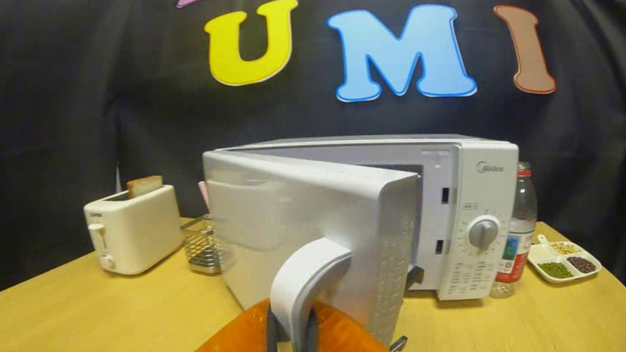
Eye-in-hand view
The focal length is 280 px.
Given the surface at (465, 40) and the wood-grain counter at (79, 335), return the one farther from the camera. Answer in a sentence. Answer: From the camera's viewpoint, the farther of the surface at (465, 40) and the wood-grain counter at (79, 335) is the surface at (465, 40).
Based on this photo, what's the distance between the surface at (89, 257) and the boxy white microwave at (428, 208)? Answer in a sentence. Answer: The actual distance between the surface at (89, 257) and the boxy white microwave at (428, 208) is close to 75.9 centimetres.
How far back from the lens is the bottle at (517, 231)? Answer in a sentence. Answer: From the viewpoint of this photo, the bottle at (517, 231) is 29.2 centimetres away.
